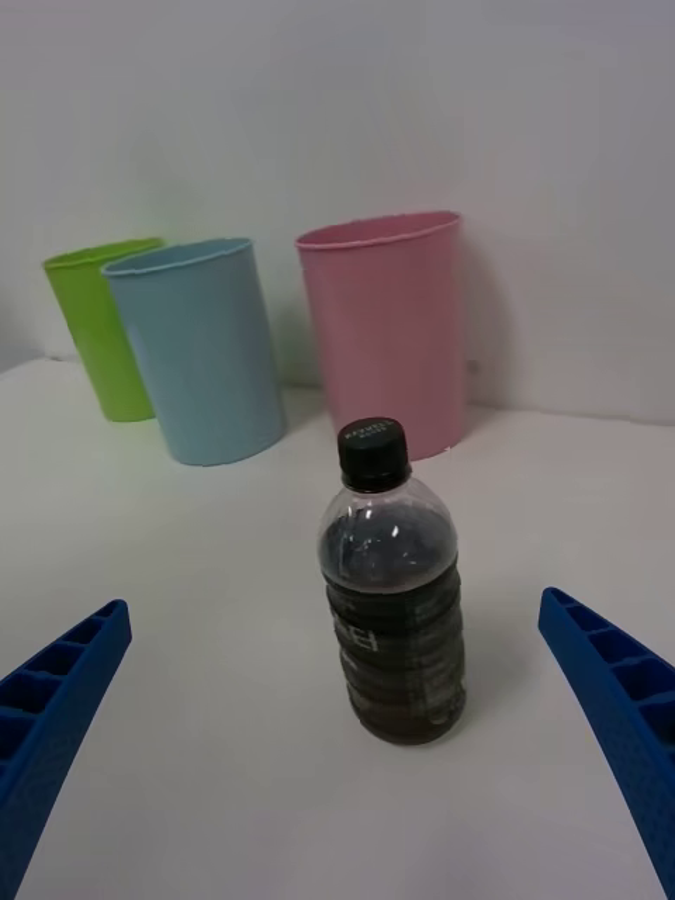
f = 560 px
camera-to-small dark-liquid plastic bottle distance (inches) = 10
